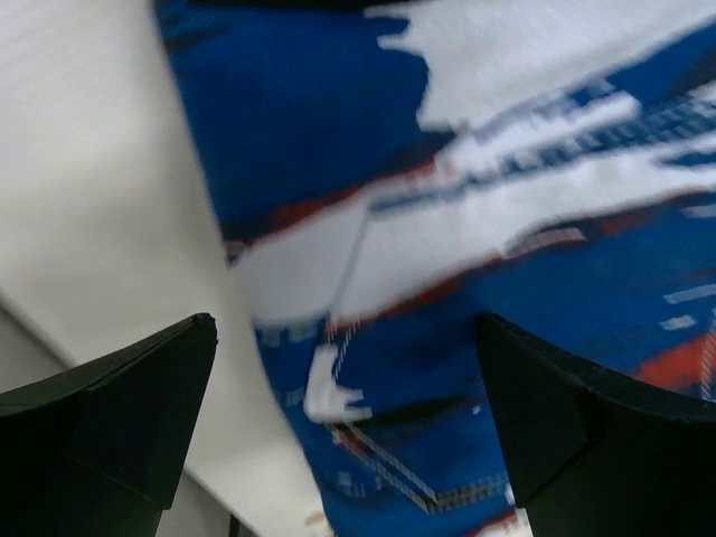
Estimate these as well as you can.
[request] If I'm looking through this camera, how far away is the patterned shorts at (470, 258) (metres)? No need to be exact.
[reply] about 0.13 metres
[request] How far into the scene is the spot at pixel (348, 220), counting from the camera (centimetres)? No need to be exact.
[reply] about 13 centimetres
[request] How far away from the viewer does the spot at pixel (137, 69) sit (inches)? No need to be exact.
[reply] about 5 inches
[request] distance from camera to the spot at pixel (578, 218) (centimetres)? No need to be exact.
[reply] about 13 centimetres
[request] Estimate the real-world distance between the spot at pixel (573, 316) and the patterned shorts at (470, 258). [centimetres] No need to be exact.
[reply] about 5 centimetres
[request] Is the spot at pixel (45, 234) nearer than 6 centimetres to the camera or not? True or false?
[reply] false
